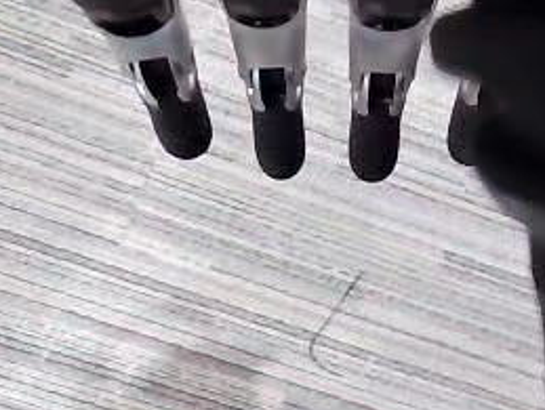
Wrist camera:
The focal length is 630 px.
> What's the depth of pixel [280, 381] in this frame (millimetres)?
567mm.
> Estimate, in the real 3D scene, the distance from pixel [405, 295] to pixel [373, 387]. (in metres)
0.097m.
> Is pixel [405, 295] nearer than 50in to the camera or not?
Yep.
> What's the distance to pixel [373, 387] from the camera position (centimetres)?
56.7cm.
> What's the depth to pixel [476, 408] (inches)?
22.1in.
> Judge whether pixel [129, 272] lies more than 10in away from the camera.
Yep.
